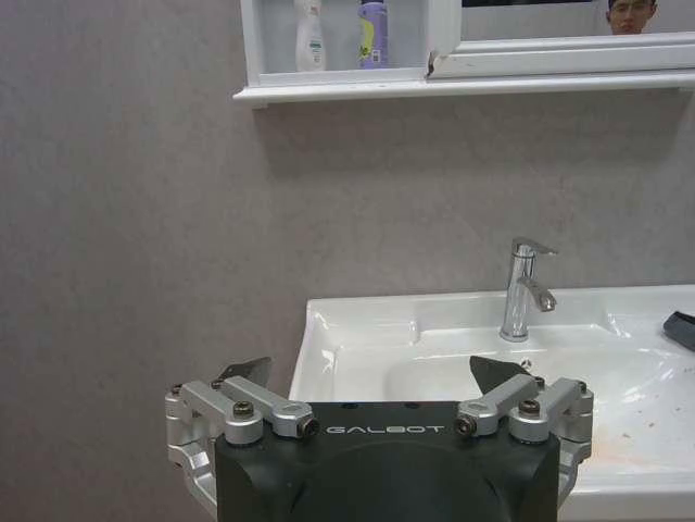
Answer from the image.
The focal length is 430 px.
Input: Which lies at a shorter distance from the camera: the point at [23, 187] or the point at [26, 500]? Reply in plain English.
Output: Checking the point at [23, 187] against the point at [26, 500], the one with less depth is the point at [23, 187].
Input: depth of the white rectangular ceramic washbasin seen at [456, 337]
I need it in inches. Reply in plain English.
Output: From the lens, the white rectangular ceramic washbasin seen at [456, 337] is about 32.4 inches away.
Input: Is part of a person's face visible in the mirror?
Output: Yes, at the top right
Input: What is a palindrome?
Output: A palindrome is a word or phrase that reads the same forwards and backwards.
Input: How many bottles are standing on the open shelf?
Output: Two
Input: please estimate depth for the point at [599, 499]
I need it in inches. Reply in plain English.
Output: Along the camera's viewing axis, the point at [599, 499] is 16.4 inches out.
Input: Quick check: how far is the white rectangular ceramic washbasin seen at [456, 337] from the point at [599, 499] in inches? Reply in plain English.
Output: The white rectangular ceramic washbasin seen at [456, 337] and the point at [599, 499] are 16.6 inches apart.
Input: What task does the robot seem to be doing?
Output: Possibly cleaning the washbasin
